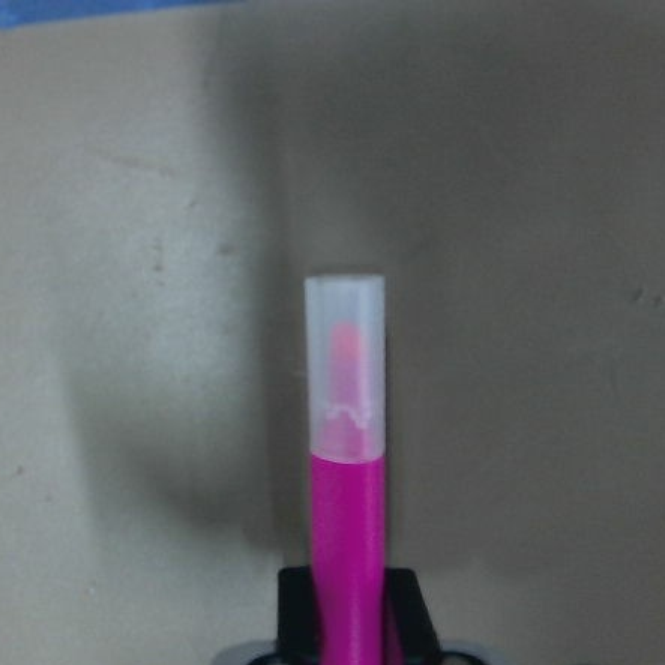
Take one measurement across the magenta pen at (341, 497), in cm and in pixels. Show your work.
Actual size: about 1.5 cm
Edges: (311, 497), (383, 497)
Apparent size = 383 - 311 = 72 px
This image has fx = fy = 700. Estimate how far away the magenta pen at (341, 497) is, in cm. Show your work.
Depth = focal length * actual size / apparent size = 700 * 1.5 / 72 = 14.6 cm
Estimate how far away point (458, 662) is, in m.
0.12
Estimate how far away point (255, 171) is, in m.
0.14
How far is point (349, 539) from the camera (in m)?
0.14
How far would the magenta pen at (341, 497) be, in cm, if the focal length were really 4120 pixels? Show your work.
Depth = focal length * actual size / apparent size = 4120 * 1.5 / 72 = 85.8 cm
